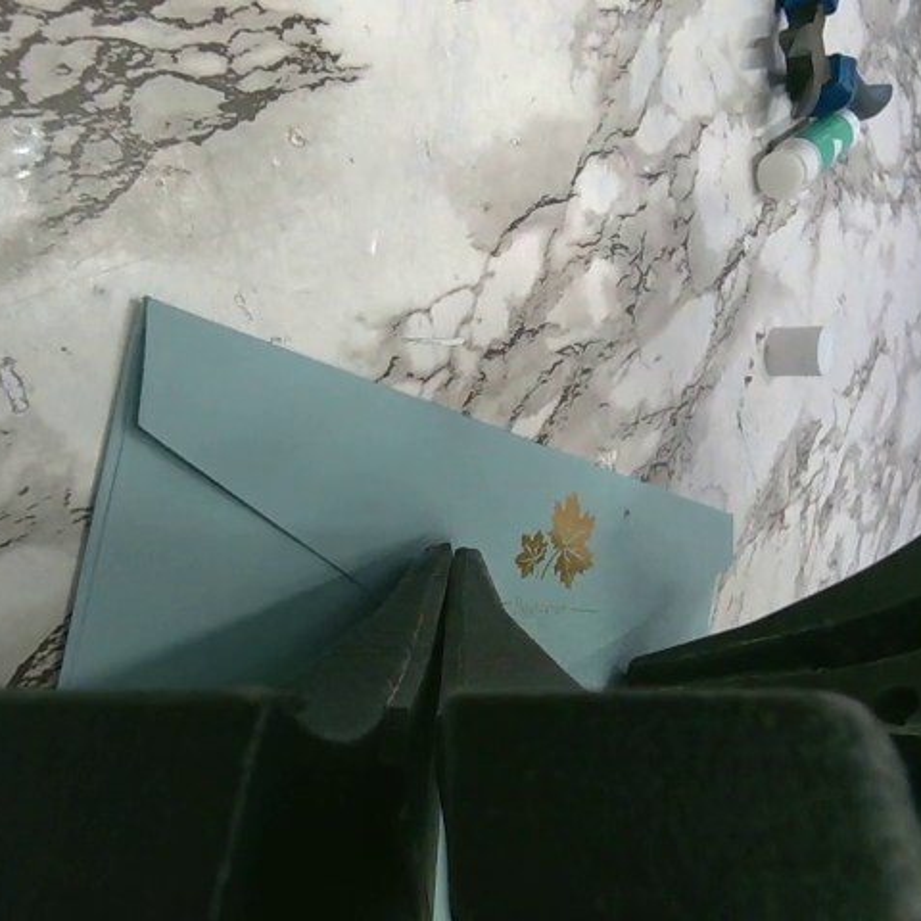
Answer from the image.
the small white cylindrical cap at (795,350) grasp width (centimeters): 1.9
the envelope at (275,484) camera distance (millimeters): 122
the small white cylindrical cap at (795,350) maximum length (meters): 0.027
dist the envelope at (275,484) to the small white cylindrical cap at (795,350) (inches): 9.4
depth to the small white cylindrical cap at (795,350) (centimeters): 29.5
